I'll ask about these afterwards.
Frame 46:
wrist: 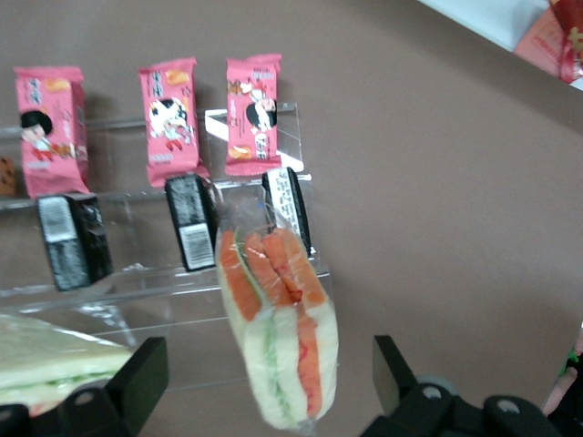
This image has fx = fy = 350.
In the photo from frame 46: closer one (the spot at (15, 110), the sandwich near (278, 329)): sandwich near (278, 329)
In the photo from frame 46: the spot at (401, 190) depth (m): 0.42
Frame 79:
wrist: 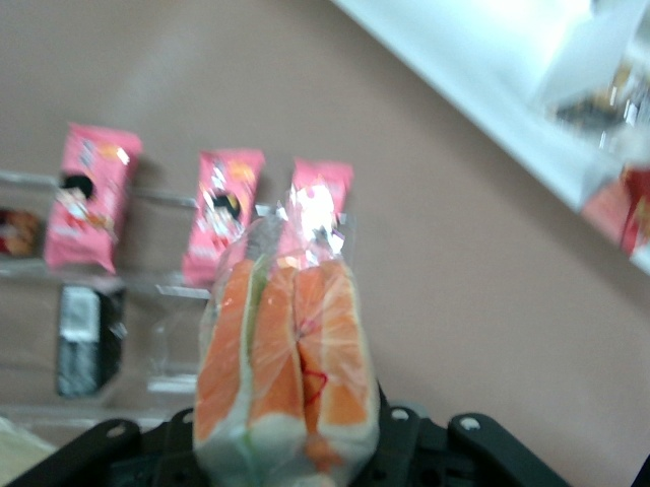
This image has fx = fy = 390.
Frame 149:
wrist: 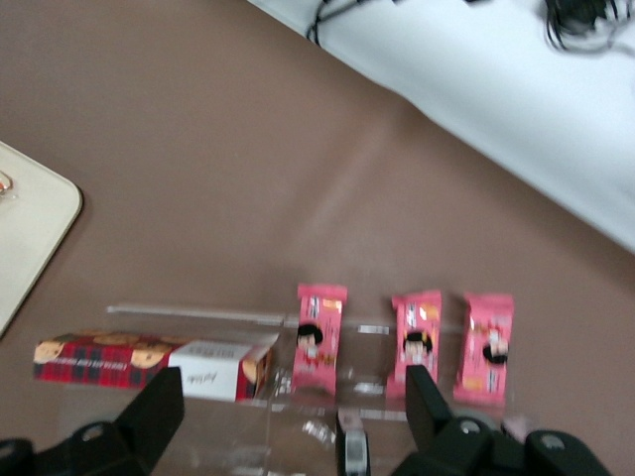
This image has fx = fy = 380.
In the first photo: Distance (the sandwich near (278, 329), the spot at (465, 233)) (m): 0.35
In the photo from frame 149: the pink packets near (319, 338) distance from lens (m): 0.44
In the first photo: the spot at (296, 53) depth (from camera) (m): 0.41
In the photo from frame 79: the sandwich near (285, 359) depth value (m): 0.10
